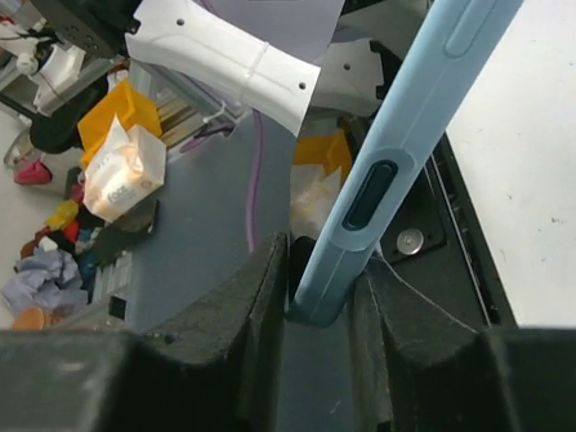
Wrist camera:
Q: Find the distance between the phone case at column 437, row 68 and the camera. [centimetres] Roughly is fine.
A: 8 centimetres.
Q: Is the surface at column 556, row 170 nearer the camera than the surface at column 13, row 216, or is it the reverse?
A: The surface at column 556, row 170.
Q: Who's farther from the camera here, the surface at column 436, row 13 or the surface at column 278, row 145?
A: The surface at column 278, row 145.
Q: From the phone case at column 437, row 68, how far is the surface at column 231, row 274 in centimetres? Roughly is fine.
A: 62 centimetres.
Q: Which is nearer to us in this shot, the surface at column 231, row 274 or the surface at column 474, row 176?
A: The surface at column 474, row 176.
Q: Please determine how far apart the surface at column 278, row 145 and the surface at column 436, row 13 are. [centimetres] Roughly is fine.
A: 66 centimetres.
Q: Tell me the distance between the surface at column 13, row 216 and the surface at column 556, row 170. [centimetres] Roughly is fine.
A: 261 centimetres.
